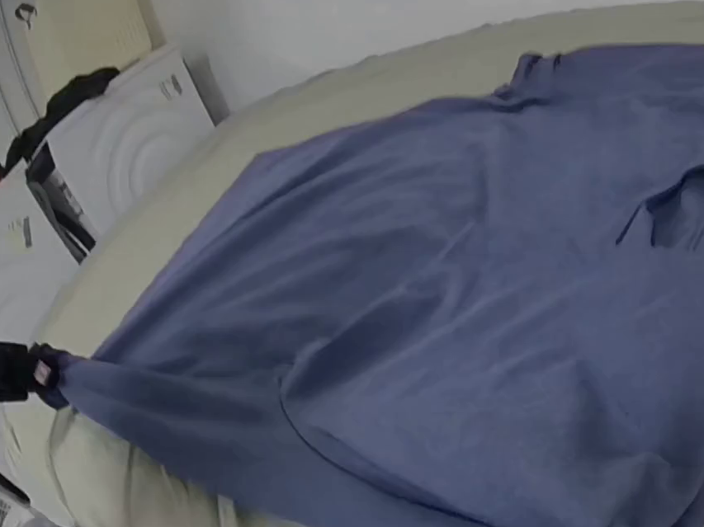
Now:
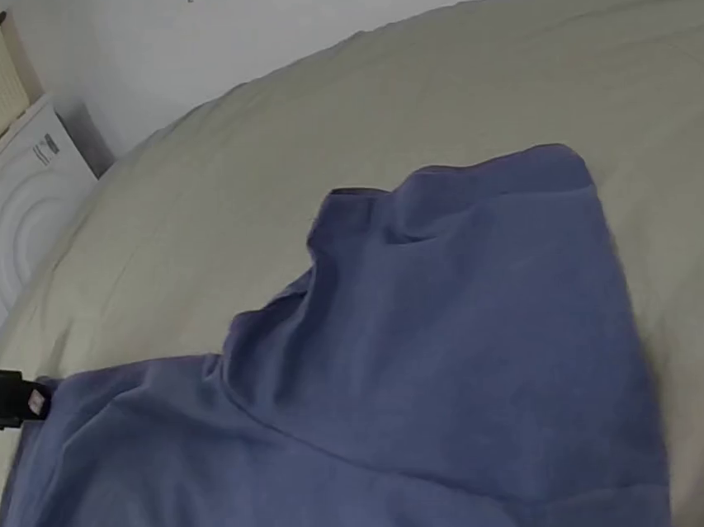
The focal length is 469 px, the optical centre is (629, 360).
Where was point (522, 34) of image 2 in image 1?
[643, 26]
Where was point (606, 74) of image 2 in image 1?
out of view
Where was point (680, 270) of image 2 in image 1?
out of view
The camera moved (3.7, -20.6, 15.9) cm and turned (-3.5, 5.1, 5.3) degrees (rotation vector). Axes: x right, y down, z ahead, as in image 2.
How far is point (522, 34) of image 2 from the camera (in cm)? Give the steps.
In image 1: (643, 26)
Lens distortion: too large to triangulate
Estimated depth ≈ 43.1 cm
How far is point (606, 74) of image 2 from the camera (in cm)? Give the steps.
In image 1: out of view, so can't triangulate
Estimated depth ≈ 33.2 cm
